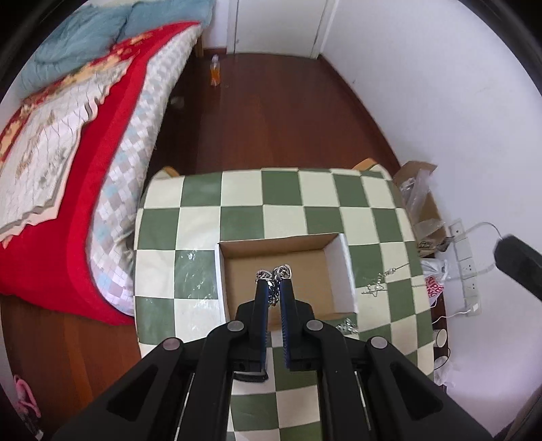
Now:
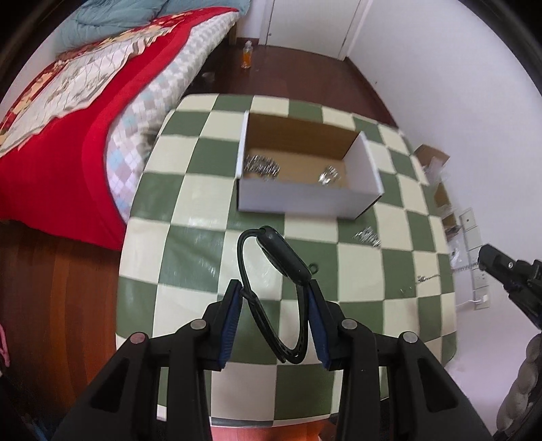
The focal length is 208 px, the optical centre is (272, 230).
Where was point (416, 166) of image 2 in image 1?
[402, 219]
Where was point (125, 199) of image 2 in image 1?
[125, 306]
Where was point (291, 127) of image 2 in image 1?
[266, 243]
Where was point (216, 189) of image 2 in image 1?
[206, 312]
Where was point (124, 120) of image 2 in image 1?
[96, 234]
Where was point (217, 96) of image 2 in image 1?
[183, 180]
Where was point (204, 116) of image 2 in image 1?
[175, 217]
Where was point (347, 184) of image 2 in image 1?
[327, 278]
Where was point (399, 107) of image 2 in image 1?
[380, 109]
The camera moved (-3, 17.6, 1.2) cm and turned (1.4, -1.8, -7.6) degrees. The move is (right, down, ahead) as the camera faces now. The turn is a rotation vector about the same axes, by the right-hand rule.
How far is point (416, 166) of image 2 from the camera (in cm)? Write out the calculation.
In image 1: (402, 219)
Lens distortion: too large to triangulate
Depth by eye ~ 38.9 cm
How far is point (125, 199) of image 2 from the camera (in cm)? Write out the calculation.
In image 1: (125, 306)
Lens distortion: too large to triangulate
Depth by eye ~ 31.1 cm
